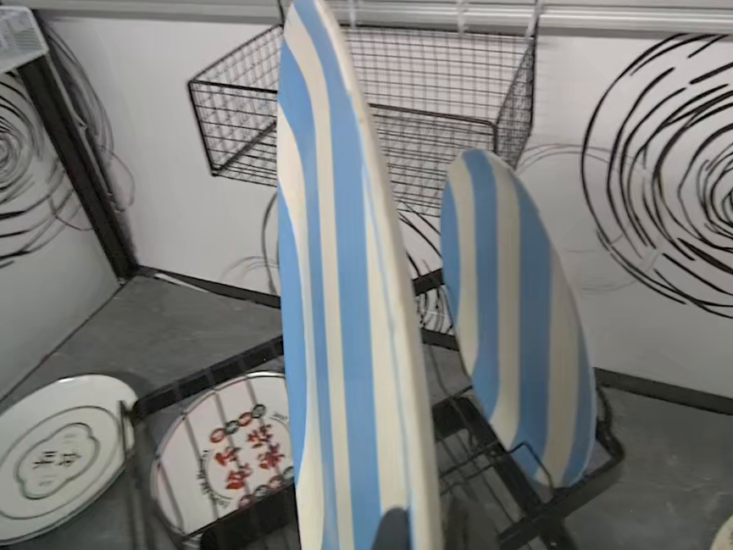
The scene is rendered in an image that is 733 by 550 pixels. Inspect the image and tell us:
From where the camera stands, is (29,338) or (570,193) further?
(29,338)

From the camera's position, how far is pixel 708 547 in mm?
522

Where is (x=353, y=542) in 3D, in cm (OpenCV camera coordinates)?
(-0.2, 5.4, 13.2)

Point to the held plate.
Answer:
(346, 319)

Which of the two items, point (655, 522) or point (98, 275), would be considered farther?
point (98, 275)

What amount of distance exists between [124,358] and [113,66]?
1.211ft

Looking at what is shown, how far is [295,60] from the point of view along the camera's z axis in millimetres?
152

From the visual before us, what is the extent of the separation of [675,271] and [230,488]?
1.720 ft

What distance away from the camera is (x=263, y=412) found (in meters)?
0.715

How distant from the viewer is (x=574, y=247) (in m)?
0.627

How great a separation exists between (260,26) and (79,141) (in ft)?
1.278

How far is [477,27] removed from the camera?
1.590 ft

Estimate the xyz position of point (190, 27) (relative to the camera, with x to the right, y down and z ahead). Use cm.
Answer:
(-20.8, -28.0, 68.1)

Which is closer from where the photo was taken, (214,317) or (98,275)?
(214,317)

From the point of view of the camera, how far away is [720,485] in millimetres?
557

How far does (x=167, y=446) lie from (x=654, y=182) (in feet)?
1.962

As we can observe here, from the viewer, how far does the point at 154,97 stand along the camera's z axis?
0.786 metres

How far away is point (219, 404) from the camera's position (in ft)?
2.406
